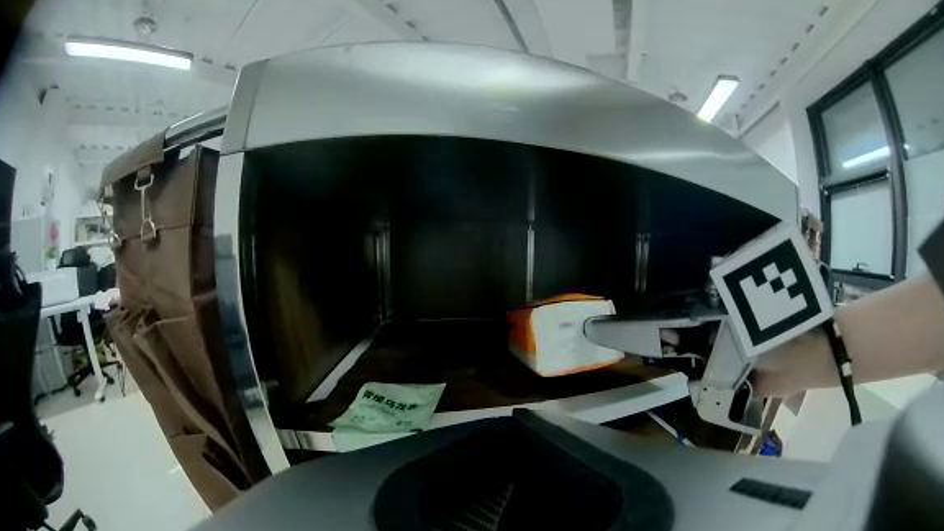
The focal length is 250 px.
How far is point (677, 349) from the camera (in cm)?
16.8
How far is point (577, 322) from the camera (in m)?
0.230
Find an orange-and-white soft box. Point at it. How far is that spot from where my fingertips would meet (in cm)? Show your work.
Where the fingertips would meet: pixel (526, 410), depth ≈ 11.0 cm
Orange-and-white soft box: pixel (558, 335), depth ≈ 22.8 cm
Forward = object depth − fingertip depth = 22.8 − 11.0 = 11.8 cm
Right of the fingertips ≈ 3.7 cm
Down from the fingertips ≈ -1.8 cm
Distance = √(forward² + right² + down²) = √(11.8² + 3.7² + (-1.8)²) = 12.5 cm
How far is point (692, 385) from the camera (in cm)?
17.0
